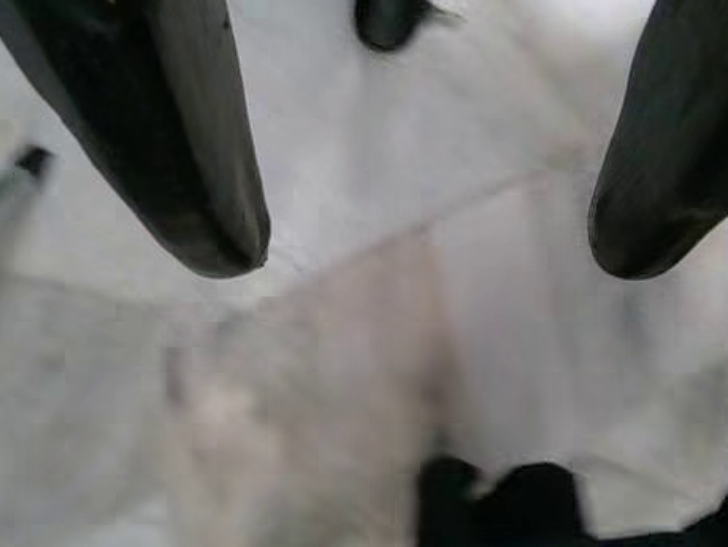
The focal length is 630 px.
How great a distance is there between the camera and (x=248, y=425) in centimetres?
63.1

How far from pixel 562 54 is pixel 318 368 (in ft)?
1.294

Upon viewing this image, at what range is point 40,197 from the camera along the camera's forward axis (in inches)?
23.61

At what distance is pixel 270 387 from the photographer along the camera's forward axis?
0.628 metres

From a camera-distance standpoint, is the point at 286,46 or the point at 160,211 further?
the point at 286,46

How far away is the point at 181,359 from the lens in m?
0.623

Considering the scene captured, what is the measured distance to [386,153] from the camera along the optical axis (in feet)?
2.021

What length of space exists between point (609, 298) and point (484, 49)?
0.925ft

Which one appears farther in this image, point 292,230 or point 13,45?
point 292,230

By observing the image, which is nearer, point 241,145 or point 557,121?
point 241,145

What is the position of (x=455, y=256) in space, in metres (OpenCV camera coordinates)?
(0.093, -0.017, 0.625)

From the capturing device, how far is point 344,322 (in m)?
0.626

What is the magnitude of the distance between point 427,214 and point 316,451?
263mm

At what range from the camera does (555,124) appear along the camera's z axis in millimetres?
620

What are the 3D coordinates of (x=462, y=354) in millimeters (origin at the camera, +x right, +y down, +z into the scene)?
(101, 83, 633)

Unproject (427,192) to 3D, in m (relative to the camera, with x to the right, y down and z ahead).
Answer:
(0.064, -0.079, 0.621)

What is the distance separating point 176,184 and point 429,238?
56.0 cm

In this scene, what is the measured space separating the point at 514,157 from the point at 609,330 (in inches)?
8.16

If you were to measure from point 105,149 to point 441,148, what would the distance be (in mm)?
571

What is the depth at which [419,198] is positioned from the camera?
24.43 inches

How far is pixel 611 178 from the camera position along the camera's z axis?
0.089 metres
